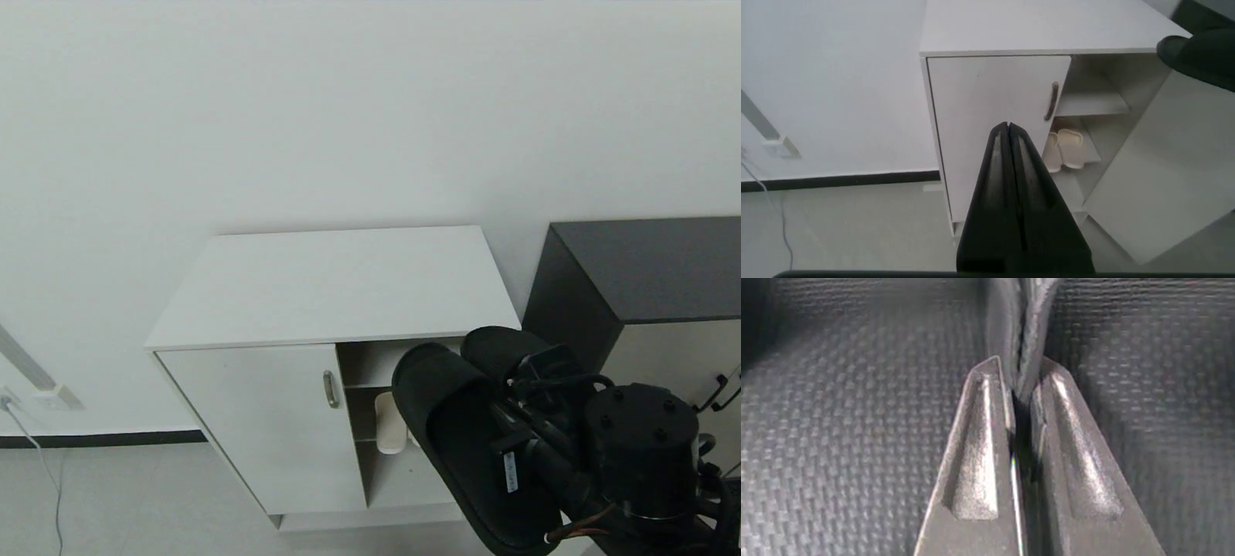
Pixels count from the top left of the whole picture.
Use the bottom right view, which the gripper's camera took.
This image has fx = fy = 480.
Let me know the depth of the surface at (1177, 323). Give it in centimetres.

15.2

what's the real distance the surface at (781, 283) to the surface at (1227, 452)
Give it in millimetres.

152

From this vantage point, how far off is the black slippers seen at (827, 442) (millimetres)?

144

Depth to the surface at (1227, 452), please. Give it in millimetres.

139

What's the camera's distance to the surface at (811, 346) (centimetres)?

15.5

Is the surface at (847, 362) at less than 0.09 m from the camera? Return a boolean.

false

